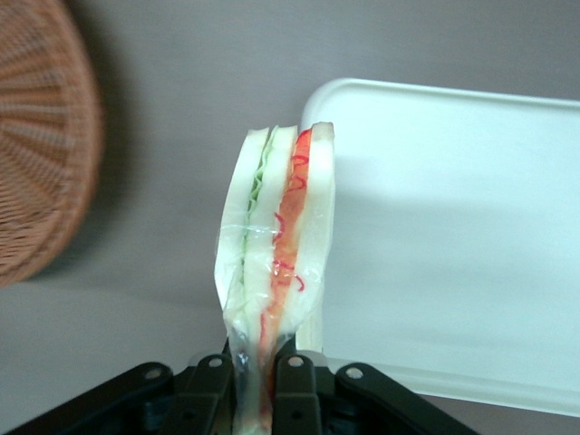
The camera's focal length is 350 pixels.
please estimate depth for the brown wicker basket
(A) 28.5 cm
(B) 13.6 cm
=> A
